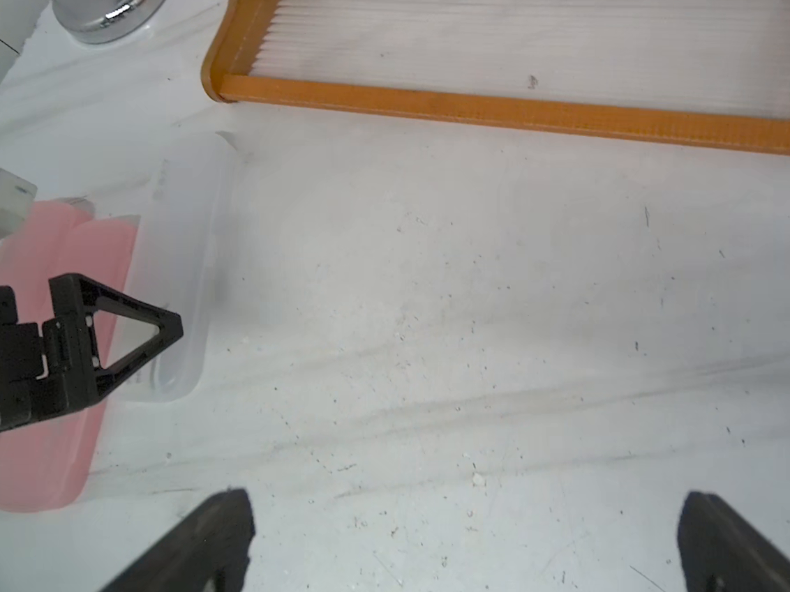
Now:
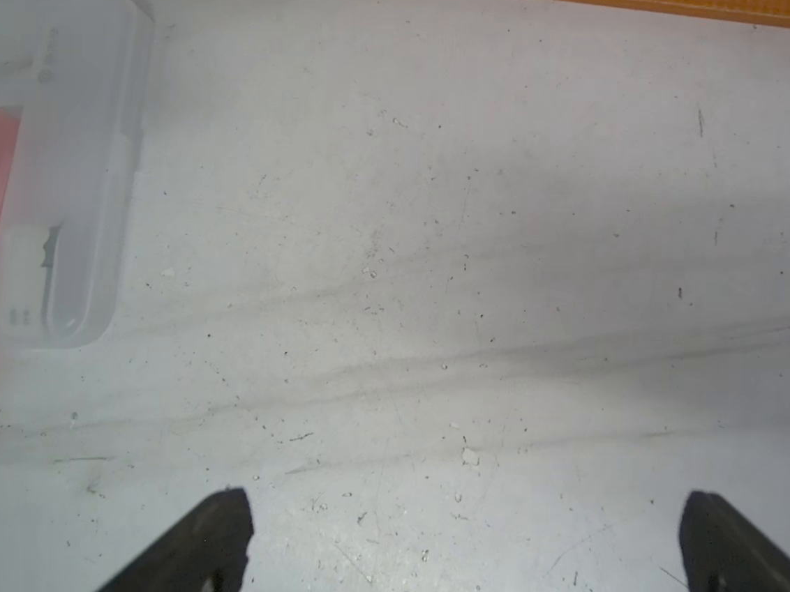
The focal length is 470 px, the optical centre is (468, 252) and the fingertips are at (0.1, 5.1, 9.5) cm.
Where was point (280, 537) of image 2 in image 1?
[330, 550]
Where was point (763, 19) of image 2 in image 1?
[686, 142]
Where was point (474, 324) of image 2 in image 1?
[480, 374]
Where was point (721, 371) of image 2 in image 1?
[671, 406]
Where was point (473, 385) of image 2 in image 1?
[480, 422]
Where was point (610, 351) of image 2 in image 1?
[585, 393]
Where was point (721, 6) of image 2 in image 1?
[654, 134]
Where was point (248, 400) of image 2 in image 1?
[305, 439]
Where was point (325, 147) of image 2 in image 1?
[365, 241]
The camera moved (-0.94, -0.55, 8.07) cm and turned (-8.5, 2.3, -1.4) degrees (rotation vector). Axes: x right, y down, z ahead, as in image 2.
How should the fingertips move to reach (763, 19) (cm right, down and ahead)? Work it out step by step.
Match in image 1: (686, 142)
Lens distortion: small
With the camera's turn undone = (686, 142) rotated by (8.5, -2.3, 1.4) degrees = (676, 73)
Disparity in x = 676 - 763 = -87 px
Pixels from centre = 676 - 468 = 208 px
Depth = (focal length · move right - pixels from centre · move ahead) / disparity = (470 · (-0.94) - 208 · 8.07) / (-87) = (-441.8 - 1678.56) / (-87) = -2120.36 / (-87) = 24.4 cm
Right of the camera ≈ 15.4 cm
Down from the camera ≈ -11.3 cm
From the fingertips = (right, down, depth) - fingertips = (15.4, -11.3, 24.4) - (0.1, 5.1, 9.5) = (15.3, -16.4, 14.9) cm
Is that point where the fingertips would close? no
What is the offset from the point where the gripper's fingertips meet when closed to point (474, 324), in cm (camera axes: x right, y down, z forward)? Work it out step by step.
Match in image 1: (480, 374)
Lens distortion: small, but non-square pixels can throw off triangulation
Estimated depth ≈ 24.3 cm
Right of the camera ≈ 0.3 cm
Down from the camera ≈ 3.5 cm
From the fingertips = (right, down, depth) - fingertips = (0.3, 3.5, 24.3) - (0.1, 5.1, 9.5) = (0.2, -1.6, 14.8) cm
Is that point where the fingertips would close? no
